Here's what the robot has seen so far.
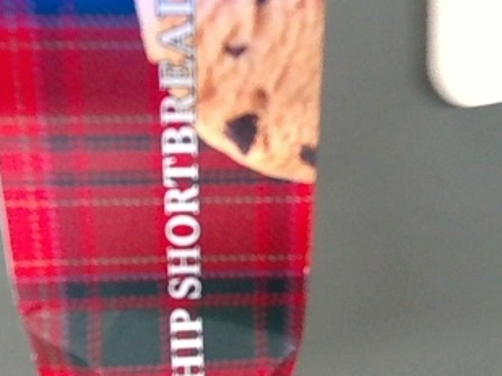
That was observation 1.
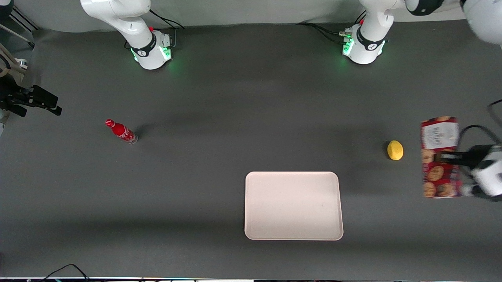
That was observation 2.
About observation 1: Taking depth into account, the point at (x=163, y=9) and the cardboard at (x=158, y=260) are 1.2 inches apart.
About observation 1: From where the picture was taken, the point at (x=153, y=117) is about 3.1 inches away.
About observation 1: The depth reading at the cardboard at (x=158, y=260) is 3.2 inches.
